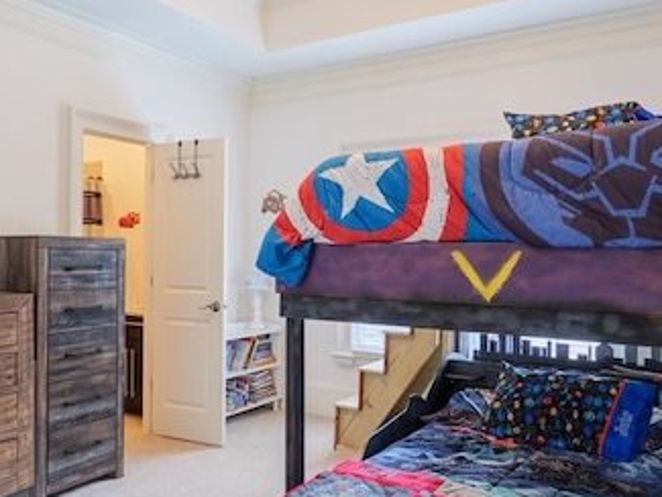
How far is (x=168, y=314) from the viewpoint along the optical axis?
431 cm

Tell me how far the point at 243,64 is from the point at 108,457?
116 inches

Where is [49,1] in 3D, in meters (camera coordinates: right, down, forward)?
(-1.63, -1.43, 3.60)

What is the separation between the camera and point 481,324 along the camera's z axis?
1.79 meters

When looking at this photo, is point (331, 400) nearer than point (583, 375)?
No

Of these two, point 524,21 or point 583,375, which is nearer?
point 583,375

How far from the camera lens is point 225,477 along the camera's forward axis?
3525mm

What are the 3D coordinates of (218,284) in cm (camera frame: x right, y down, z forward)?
(-74, 24, 411)

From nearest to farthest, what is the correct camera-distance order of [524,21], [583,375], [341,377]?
[583,375] < [524,21] < [341,377]

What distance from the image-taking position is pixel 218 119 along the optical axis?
16.2ft

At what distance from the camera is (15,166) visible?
351 centimetres

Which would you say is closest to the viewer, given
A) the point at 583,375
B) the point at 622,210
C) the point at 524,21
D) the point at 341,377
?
the point at 622,210

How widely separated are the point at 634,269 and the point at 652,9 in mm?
2839

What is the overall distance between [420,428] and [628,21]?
9.05 ft

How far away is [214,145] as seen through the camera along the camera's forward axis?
13.7ft

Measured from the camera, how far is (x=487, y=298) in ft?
5.74

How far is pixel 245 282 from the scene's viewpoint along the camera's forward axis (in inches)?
201

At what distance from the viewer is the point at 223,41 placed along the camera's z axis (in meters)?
4.28

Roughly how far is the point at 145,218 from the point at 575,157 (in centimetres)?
345

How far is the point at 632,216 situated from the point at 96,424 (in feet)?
9.83

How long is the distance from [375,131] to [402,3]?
991 millimetres

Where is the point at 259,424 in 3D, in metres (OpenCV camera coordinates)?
(-0.53, 1.31, 4.59)
